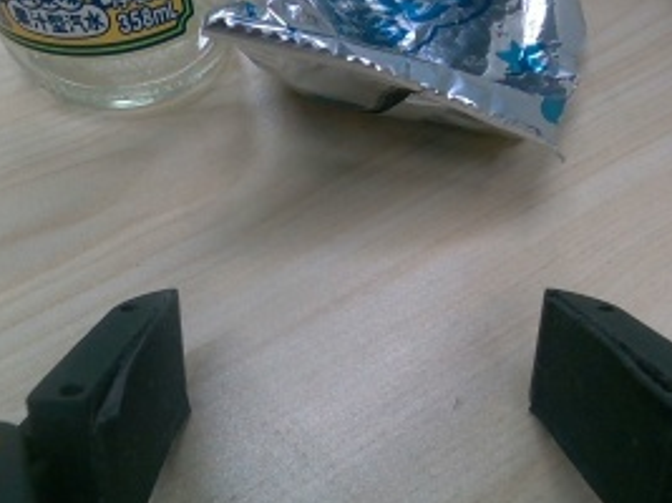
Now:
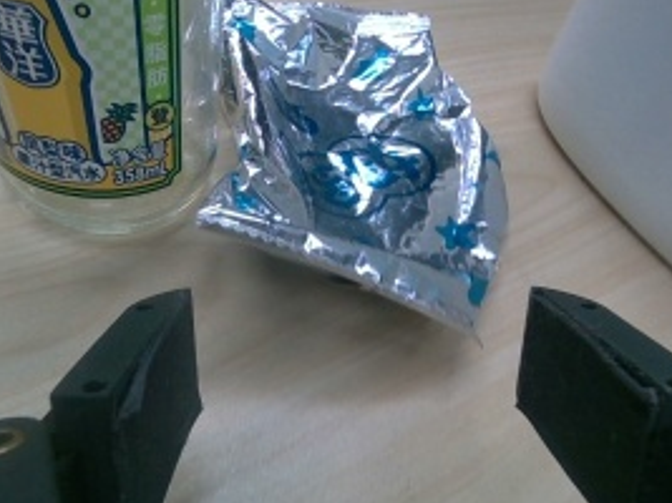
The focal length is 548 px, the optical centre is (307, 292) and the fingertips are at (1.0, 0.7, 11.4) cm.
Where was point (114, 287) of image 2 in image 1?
[141, 158]
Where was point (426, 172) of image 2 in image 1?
out of view
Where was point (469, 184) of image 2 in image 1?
[534, 1]
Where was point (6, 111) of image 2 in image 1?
out of view
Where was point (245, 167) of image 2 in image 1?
out of view
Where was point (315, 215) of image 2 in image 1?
[349, 39]
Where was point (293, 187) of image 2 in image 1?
[322, 19]
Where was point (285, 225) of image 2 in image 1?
[310, 35]
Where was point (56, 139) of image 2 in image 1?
out of view
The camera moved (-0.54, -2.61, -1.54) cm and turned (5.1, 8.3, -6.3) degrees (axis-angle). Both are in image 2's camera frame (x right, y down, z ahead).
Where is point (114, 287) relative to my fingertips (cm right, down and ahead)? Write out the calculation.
In image 1: (141, 158)
Lens distortion: small
Corrected for the turn = (141, 158) rotated by (-5.1, -8.3, 6.3) degrees = (68, 181)
Shift in y = 181 - 287 = -106 px
Pixels from centre = 181 - 292 = -111 px
Depth = (focal length * move down - pixels from centre * move ahead) / shift = (548 * (-2.61) - (-111) * (-1.54)) / (-106) = (-1430.28 - 170.94) / (-106) = -1601.22 / (-106) = 15.1 cm
Right of the camera = (x - centre x) * depth / focal length = (114 - 307) * 15.1 / 548 = -5.3 cm
Down from the camera = (y - centre y) * depth / focal length = (287 - 292) * 15.1 / 548 = -0.1 cm
Offset = (right, down, depth) - fingertips = (-5.3, -0.1, 15.1) - (1.0, 0.7, 11.4) = (-6.3, -0.8, 3.7) cm
Between the fingers? no
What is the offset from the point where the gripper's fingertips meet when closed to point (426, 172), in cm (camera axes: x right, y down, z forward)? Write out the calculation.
In image 1: out of view, so can't triangulate
Estimated depth ≈ 18.9 cm
Right of the camera = (x - centre x) * depth / focal length = (426 - 307) * 18.9 / 548 = 4.1 cm
Down from the camera = (y - centre y) * depth / focal length = (172 - 292) * 18.9 / 548 = -4.1 cm
Offset = (right, down, depth) - fingertips = (4.1, -4.1, 18.9) - (1.0, 0.7, 11.4) = (3.1, -4.8, 7.5) cm
Between the fingers? no
